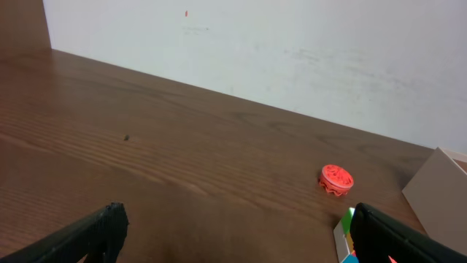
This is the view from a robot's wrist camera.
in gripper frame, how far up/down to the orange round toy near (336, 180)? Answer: 0.162 metres down.
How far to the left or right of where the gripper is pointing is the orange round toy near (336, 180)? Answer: 0.161 metres to the right.
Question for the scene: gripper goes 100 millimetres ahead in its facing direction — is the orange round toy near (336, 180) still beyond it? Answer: Yes.
